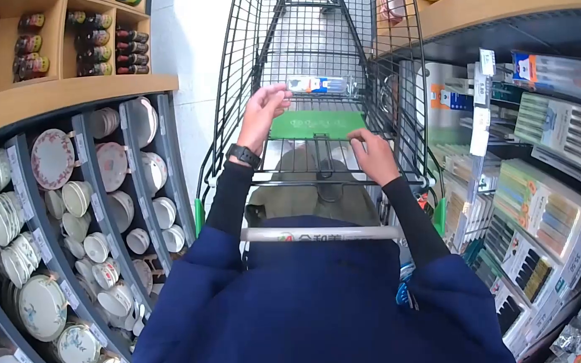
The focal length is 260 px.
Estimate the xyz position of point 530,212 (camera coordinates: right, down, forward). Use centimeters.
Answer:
(47.9, 5.2, 34.8)

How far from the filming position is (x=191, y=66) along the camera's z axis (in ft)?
4.053

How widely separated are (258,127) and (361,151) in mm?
200

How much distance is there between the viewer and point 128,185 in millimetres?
1070

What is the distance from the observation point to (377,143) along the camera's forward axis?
0.459m

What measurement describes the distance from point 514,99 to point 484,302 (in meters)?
0.533

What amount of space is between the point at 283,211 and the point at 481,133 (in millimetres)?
522

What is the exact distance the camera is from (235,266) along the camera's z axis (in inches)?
15.71

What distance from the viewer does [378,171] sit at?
0.445m

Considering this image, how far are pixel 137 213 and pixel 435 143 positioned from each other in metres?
1.375

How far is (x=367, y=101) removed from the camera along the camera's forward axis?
0.914m

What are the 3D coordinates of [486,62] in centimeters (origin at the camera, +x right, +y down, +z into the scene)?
(40.8, -27.0, 39.3)

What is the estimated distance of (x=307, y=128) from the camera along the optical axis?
0.690m

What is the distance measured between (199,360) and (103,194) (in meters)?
0.888

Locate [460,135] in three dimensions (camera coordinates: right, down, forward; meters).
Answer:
(0.703, -0.208, 0.898)

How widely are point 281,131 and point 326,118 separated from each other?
0.145 metres

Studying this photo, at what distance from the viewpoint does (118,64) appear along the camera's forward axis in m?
0.989

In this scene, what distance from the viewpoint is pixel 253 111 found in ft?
1.440
